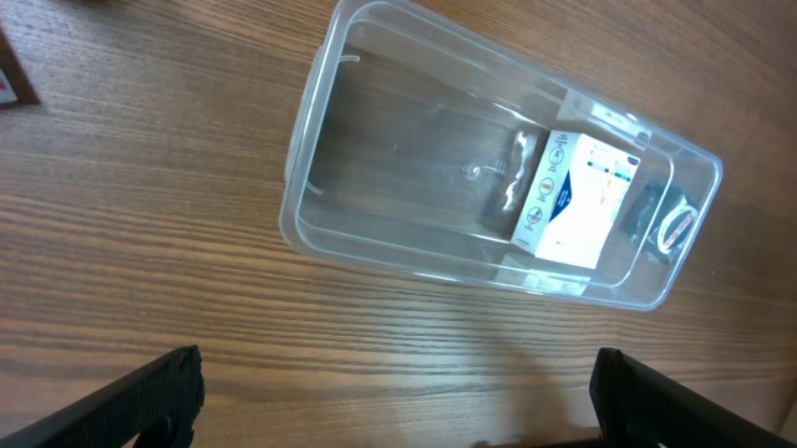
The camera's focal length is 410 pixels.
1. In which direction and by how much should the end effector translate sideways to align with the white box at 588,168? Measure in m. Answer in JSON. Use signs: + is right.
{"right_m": 0.154}
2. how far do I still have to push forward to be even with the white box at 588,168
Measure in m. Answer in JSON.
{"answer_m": 0.244}
